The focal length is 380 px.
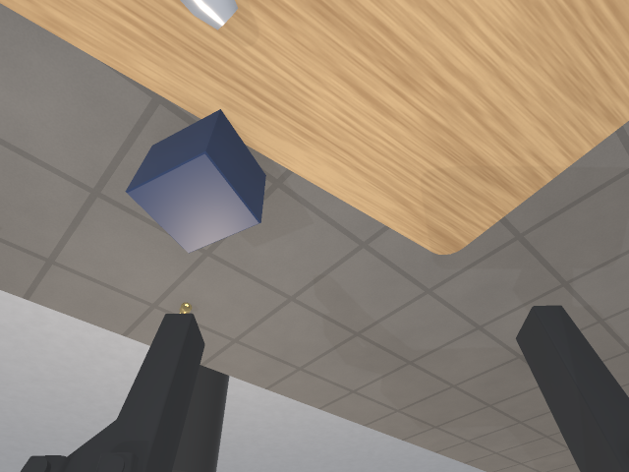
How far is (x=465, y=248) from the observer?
0.19m

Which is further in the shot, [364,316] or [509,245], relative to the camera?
[364,316]

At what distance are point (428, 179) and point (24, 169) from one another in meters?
0.17

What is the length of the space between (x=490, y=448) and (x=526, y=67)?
15.46 inches

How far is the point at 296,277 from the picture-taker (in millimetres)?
202

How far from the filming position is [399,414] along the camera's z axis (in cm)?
32.2

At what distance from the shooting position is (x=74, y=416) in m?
2.31

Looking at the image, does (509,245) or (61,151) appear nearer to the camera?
(61,151)

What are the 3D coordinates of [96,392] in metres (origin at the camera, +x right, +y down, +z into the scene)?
(-1.233, 0.888, 2.127)

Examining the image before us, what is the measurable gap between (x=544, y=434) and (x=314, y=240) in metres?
0.35

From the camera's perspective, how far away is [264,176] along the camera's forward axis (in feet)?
0.51

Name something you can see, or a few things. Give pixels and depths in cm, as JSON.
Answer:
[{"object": "cube", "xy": [200, 184], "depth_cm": 12.1}]

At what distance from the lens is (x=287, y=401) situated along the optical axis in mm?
2291

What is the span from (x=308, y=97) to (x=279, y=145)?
22 millimetres

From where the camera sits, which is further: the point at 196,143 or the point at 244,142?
the point at 244,142

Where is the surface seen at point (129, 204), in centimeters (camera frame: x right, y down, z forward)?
(-8.2, -1.4, 16.5)

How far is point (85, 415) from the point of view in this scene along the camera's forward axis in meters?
2.31

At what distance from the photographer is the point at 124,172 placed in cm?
15.5
